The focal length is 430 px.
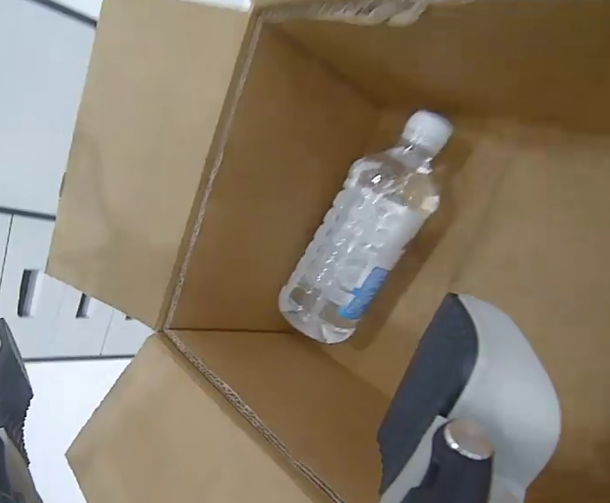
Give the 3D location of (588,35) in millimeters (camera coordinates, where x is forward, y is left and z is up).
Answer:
(196, -114, 86)

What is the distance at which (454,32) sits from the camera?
0.227 m

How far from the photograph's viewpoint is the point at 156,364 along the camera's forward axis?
277mm

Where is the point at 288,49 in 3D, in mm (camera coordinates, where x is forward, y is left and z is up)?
(299, 11, 134)

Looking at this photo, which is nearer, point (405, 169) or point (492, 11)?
point (492, 11)

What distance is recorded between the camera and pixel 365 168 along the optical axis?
13.19 inches

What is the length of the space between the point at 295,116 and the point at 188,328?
0.586 feet

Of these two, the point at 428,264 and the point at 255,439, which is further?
the point at 428,264

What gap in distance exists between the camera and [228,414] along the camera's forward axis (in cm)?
23.7

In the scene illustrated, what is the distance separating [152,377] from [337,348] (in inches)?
7.05

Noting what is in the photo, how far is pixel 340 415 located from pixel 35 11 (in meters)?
0.758

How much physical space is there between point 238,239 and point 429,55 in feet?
0.565

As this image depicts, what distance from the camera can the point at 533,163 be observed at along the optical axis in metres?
0.322

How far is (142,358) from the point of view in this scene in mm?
287

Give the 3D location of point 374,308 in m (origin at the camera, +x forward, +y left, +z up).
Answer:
(0.381, -0.057, -0.054)

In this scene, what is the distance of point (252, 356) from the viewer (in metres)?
0.317

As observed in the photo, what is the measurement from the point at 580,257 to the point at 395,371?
0.151 metres

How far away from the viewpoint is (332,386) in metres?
0.330

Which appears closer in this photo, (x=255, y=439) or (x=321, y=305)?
(x=255, y=439)

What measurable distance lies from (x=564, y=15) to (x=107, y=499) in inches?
13.97

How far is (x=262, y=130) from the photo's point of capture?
12.16 inches
